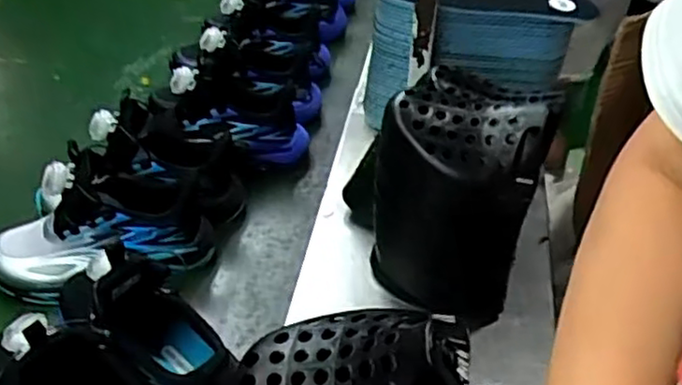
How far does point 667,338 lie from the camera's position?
28.7 cm

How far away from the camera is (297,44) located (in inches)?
38.26

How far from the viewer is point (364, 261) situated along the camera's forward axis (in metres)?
0.688

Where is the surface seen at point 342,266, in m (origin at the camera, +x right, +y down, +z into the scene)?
(0.002, 0.072, 0.676)

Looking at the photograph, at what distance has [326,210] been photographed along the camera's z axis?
0.744 meters

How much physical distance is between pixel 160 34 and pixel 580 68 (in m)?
0.807

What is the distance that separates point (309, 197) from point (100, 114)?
0.241 m

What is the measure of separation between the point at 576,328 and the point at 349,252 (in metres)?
0.403

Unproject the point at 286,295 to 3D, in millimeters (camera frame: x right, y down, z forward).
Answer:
(-52, 100, 671)

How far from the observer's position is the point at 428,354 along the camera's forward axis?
14.21 inches

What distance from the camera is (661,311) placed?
0.957ft

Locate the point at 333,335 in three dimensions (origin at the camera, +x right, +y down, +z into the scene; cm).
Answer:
(-0.5, 8.8, 42.3)

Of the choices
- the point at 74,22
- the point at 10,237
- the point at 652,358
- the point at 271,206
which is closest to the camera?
the point at 652,358

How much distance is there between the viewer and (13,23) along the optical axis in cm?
120.7

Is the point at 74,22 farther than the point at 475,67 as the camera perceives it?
Yes

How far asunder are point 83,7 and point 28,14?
0.102m

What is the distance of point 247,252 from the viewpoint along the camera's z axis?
0.731 metres

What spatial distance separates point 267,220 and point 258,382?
1.181 ft

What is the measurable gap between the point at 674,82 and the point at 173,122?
0.632 m

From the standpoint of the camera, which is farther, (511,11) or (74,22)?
(74,22)

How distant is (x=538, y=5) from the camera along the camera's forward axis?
2.389ft

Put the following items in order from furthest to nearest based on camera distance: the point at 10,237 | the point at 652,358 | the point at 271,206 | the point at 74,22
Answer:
the point at 74,22 > the point at 271,206 > the point at 10,237 > the point at 652,358

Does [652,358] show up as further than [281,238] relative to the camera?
No
